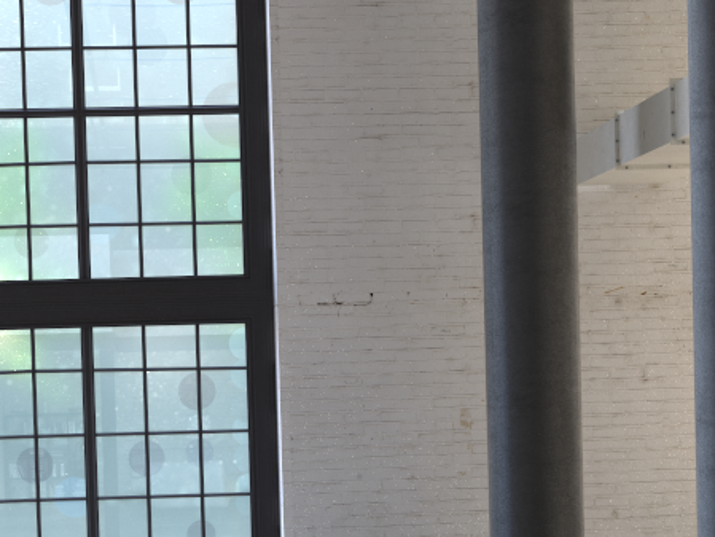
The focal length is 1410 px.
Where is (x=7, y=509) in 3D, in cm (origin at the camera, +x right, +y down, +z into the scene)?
(-230, 157, 905)

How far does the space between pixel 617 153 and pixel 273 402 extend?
2.67 meters

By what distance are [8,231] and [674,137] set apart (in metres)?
4.22

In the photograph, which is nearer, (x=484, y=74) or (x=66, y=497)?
(x=484, y=74)

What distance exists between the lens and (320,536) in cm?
901

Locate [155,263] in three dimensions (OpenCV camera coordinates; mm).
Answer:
(-1336, -35, 9319)

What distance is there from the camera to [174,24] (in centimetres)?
946

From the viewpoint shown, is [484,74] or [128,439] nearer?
[484,74]

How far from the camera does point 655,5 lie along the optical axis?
378 inches

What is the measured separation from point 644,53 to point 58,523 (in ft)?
16.1

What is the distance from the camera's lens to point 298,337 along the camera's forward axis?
9.10 metres

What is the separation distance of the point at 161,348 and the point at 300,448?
115 cm

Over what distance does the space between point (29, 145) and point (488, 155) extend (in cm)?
311

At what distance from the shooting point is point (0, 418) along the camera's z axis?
909 cm

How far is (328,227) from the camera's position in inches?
362

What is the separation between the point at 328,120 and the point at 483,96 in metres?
1.41

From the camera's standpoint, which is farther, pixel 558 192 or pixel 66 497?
pixel 66 497

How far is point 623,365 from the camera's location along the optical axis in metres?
9.39

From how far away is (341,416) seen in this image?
9.10m

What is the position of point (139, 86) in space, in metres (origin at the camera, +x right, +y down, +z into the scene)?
(-1.44, -1.19, 9.39)

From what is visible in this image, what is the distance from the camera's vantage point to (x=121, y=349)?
9.24 metres
